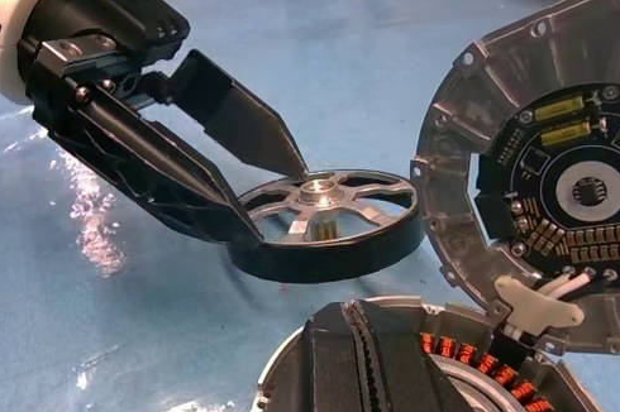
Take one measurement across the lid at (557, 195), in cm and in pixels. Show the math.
Physical size: about 9.1 cm
Edge pixels: (557, 4), (557, 353)
Apparent size = 353 - 4 = 349 px
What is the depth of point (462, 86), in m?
0.128
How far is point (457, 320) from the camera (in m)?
0.160
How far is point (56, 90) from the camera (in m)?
0.161
